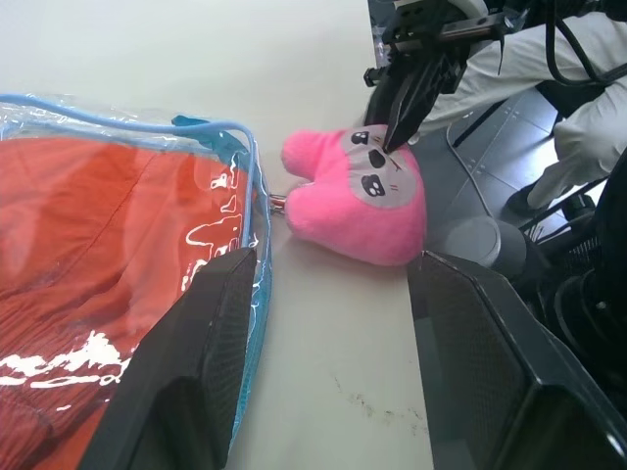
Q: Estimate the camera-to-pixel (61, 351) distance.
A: about 18.5 centimetres
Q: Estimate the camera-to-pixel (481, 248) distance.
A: about 42.2 centimetres
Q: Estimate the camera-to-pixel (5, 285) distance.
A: about 19.3 centimetres
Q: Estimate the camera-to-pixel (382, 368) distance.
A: about 23.0 centimetres
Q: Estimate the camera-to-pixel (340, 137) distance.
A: about 25.7 centimetres
